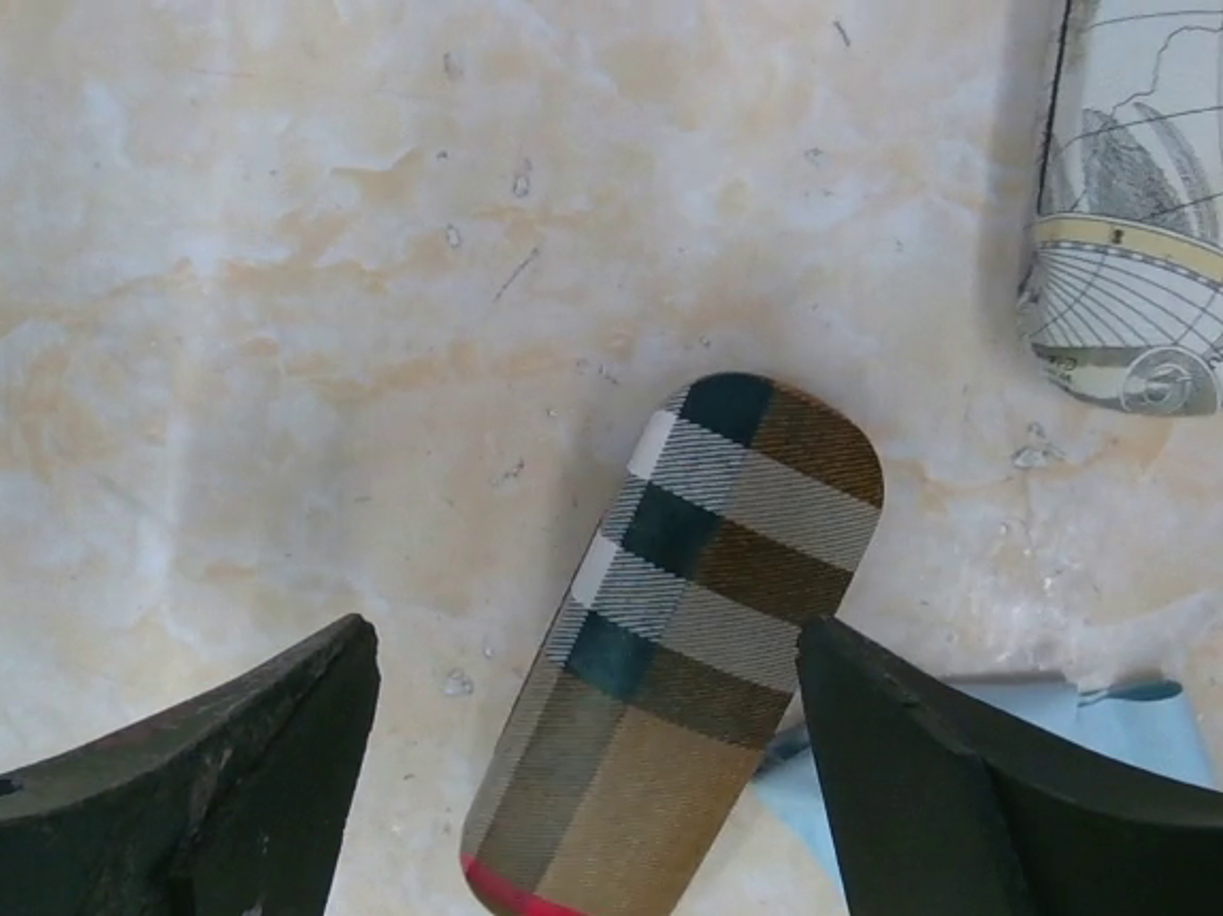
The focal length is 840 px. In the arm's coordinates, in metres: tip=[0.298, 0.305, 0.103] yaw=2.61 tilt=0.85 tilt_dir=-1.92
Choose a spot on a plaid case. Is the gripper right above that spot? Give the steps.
Plaid case: at (738, 527)
Going straight down, the gripper lands at: (633, 599)
Error right in the image ≈ 0.023 m
Error up in the image ≈ 0.016 m
Image right, in the arm's axes = (cos(yaw), sin(yaw)) = (cos(2.61), sin(2.61)) = (-0.862, 0.507)
Image up, in the arm's axes = (-sin(yaw), cos(yaw)) = (-0.507, -0.862)
Move = error right * image right + error up * image up = 0.023 * (-0.862, 0.507) + 0.016 * (-0.507, -0.862) = (-0.028, -0.002) m
Goal = tip + move = (0.298, 0.305) + (-0.028, -0.002) = (0.270, 0.303) m
Distance to move = sqrt((-0.028)^2 + (-0.002)^2) = 0.028 m
Lined up (within 0.02 m)? 0.028 >= 0.02, so no
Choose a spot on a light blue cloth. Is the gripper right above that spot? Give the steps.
Light blue cloth: at (1140, 725)
Going straight down, the gripper lands at: (633, 599)
Error right in the image ≈ 0.122 m
Error up in the image ≈ -0.035 m
Image right, in the arm's axes = (cos(yaw), sin(yaw)) = (cos(2.61), sin(2.61)) = (-0.862, 0.507)
Image up, in the arm's axes = (-sin(yaw), cos(yaw)) = (-0.507, -0.862)
Move = error right * image right + error up * image up = 0.122 * (-0.862, 0.507) + (-0.035) * (-0.507, -0.862) = (-0.087, 0.092) m
Goal = tip + move = (0.298, 0.305) + (-0.087, 0.092) = (0.211, 0.397) m
Distance to move = sqrt((-0.087)^2 + 0.092^2) = 0.127 m
Lined up (within 0.02 m)? 0.127 >= 0.02, so no
